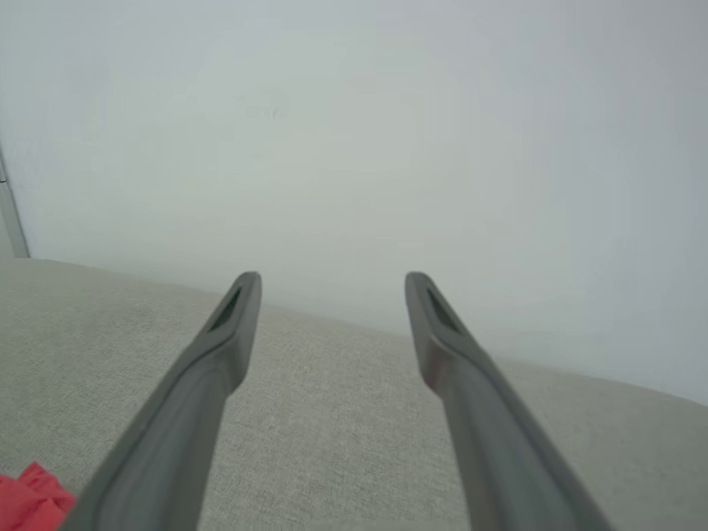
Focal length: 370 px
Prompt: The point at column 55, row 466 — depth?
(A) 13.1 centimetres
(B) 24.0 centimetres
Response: B

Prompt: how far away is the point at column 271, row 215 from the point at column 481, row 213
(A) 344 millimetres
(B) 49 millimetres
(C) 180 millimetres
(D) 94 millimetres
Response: A

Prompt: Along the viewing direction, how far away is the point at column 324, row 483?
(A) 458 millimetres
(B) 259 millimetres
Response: B

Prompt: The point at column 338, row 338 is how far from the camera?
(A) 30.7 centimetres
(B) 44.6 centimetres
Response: B

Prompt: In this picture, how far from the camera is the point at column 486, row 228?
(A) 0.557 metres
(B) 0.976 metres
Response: A

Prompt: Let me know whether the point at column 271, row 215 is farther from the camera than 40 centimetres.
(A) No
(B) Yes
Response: B

